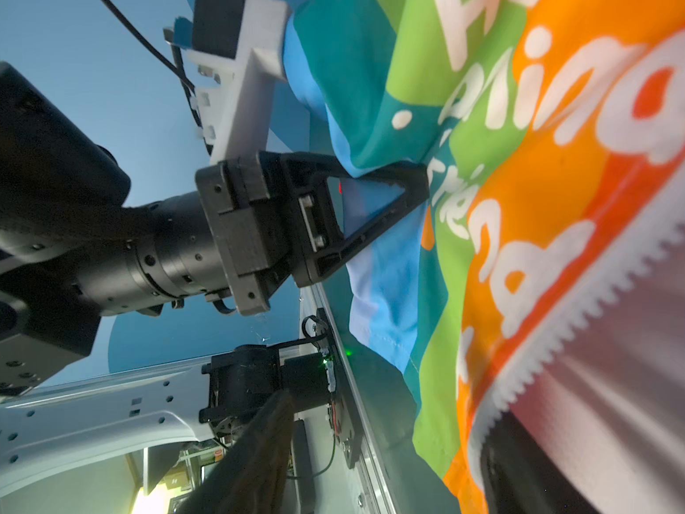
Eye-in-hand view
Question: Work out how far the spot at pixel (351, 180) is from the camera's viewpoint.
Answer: 15.8 centimetres

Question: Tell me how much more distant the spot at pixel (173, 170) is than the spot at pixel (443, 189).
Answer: 41.8 centimetres

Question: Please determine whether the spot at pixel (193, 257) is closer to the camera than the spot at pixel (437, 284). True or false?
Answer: false

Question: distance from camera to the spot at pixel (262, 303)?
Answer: 13.7 centimetres

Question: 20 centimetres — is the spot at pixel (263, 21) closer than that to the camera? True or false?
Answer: true

